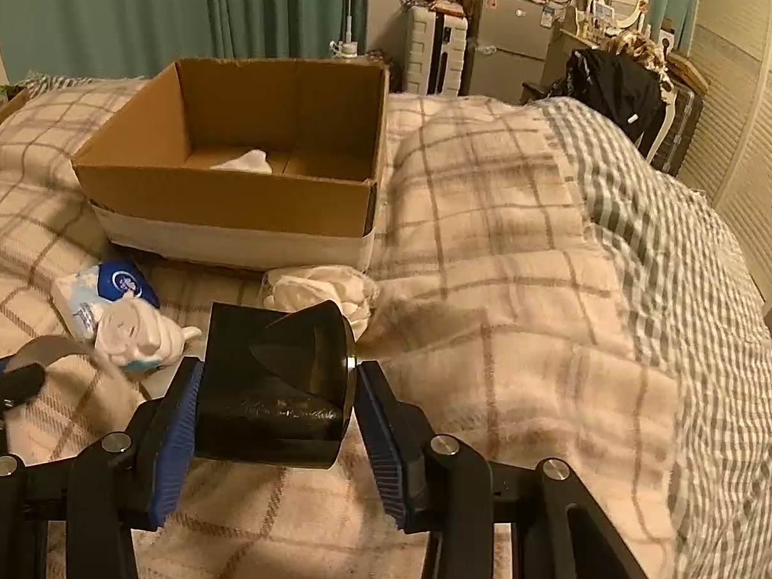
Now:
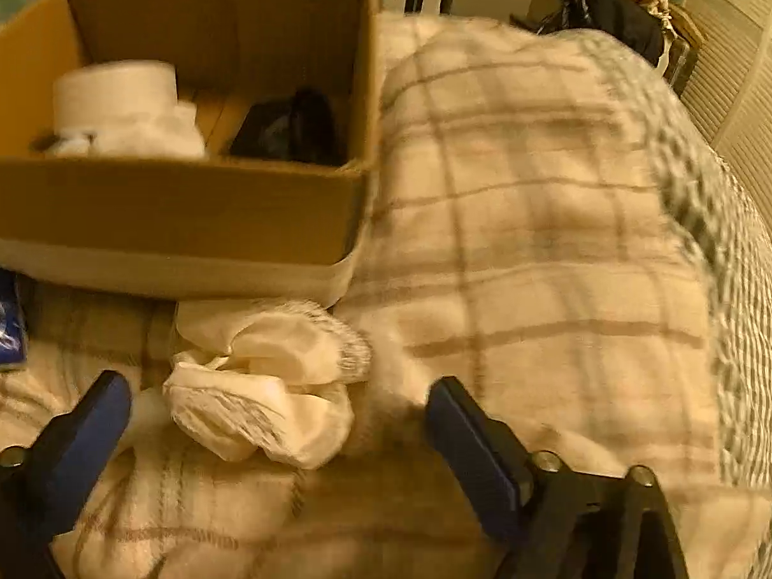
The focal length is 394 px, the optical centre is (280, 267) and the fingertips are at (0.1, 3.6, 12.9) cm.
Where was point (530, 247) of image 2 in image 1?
[486, 247]
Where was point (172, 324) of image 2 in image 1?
[260, 286]
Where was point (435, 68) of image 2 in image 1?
[432, 138]
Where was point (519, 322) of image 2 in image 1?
[470, 279]
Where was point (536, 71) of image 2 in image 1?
[501, 134]
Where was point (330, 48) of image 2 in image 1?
[360, 121]
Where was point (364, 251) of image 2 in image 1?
[379, 253]
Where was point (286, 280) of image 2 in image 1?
[331, 252]
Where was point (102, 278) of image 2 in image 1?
[212, 253]
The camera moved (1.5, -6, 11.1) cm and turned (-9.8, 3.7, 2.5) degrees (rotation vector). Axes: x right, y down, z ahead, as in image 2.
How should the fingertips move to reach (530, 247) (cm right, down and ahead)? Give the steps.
Match in image 1: (486, 247)
Lens distortion: noticeable, but triangulation still works here
With the camera's turn undone = (486, 247) rotated by (9.8, -3.7, -2.5) degrees = (457, 171)
Disparity in y = 171 − 247 = -76 px
Pixels from centre = 171 − 267 = -96 px
Depth = (focal length × move down − pixels from centre × move ahead) ÷ disparity = (394 × (-6) − (-96) × 11.1) ÷ (-76) = (-2364 − (-1065.6)) ÷ (-76) = -1298.4 ÷ (-76) = 17.1 cm
Right of the camera ≈ 12.8 cm
Down from the camera ≈ -1.0 cm
From the fingertips = (right, down, depth) − fingertips = (12.8, -1.0, 17.1) − (0.1, 3.6, 12.9) = (12.7, -4.6, 4.2) cm
Would the fingertips close on that exact spot? no
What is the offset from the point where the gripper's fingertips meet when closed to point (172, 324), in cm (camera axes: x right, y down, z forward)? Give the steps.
Match in image 1: (260, 286)
Lens distortion: small
With the camera's turn undone = (260, 286) rotated by (9.8, -3.7, -2.5) degrees = (233, 220)
Disparity in y = 220 − 324 = -104 px
Pixels from centre = 220 − 267 = -47 px
Depth = (focal length × move down − pixels from centre × move ahead) ÷ disparity = (394 × (-6) − (-47) × 11.1) ÷ (-104) = (-2364 − (-521.7)) ÷ (-104) = -1842.3 ÷ (-104) = 17.7 cm
Right of the camera ≈ -5.0 cm
Down from the camera ≈ 2.7 cm
From the fingertips = (right, down, depth) − fingertips = (-5.0, 2.7, 17.7) − (0.1, 3.6, 12.9) = (-5.1, -0.9, 4.8) cm
Would the fingertips close on that exact spot? no
